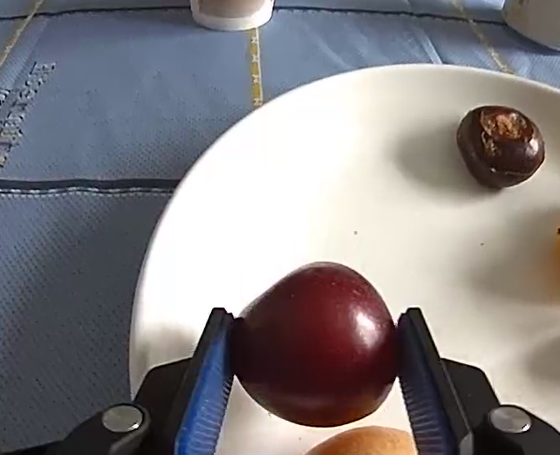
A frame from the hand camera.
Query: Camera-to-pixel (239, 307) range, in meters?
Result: 0.157 metres
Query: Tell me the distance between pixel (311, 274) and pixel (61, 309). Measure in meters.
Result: 0.102 metres
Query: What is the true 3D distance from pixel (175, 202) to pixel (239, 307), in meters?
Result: 0.037 metres
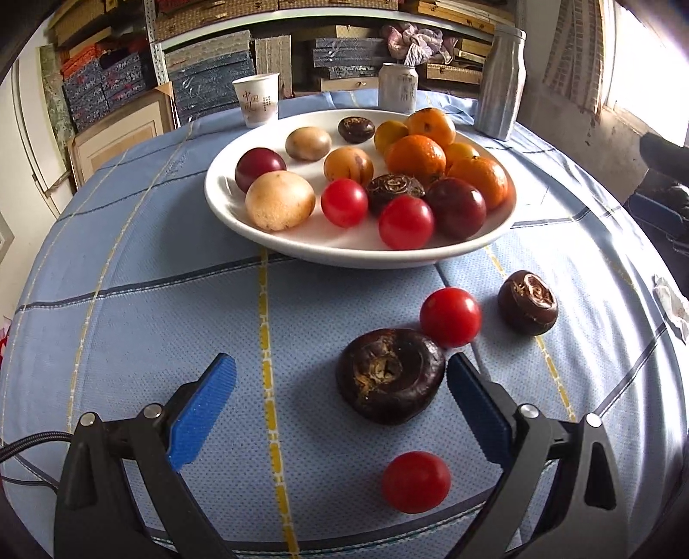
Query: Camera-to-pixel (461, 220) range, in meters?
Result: 0.140 metres
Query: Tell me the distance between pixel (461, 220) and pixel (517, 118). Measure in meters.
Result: 1.741 metres
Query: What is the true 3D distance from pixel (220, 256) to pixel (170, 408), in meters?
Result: 0.123 metres
